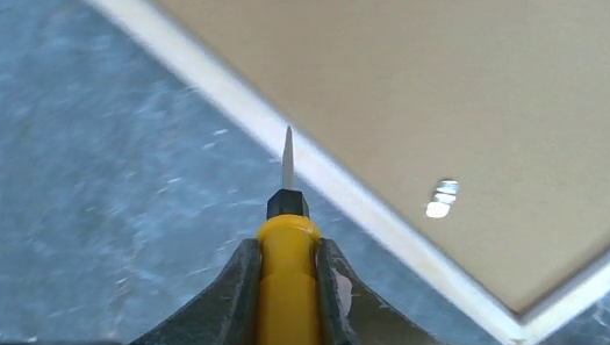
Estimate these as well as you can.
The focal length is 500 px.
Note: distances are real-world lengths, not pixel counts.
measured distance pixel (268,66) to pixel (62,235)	16.6 centimetres
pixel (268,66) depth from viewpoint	25.0 centimetres
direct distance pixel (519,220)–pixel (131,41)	22.7 centimetres
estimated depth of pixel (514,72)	24.7 centimetres
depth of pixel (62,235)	30.0 centimetres
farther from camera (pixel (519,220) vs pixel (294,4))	pixel (519,220)
